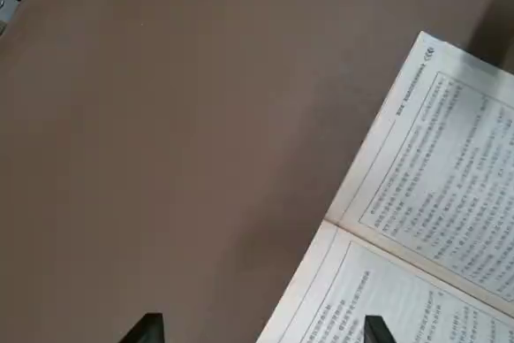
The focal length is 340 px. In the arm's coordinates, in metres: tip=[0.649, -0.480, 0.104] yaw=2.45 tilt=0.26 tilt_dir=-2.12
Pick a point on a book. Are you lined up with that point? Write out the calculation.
Book: pixel (438, 240)
Where the gripper would land: (276, 302)
Offset right in the picture ≈ 0.112 m
Offset up in the picture ≈ 0.040 m
Picture right, in the arm's axes = (cos(yaw), sin(yaw)) = (cos(2.45), sin(2.45)) = (-0.770, 0.638)
Picture up, in the arm's axes = (-sin(yaw), cos(yaw)) = (-0.638, -0.770)
Move = offset right × picture right + offset up × picture up = 0.112 × (-0.770, 0.638) + 0.040 × (-0.638, -0.770) = (-0.112, 0.041) m
Target = tip + move = (0.649, -0.480) + (-0.112, 0.041) = (0.537, -0.439) m
Length of the move = √((-0.112)² + 0.041²) = 0.119 m
Lined up (within 0.02 m)? 0.119 ≥ 0.02, so no
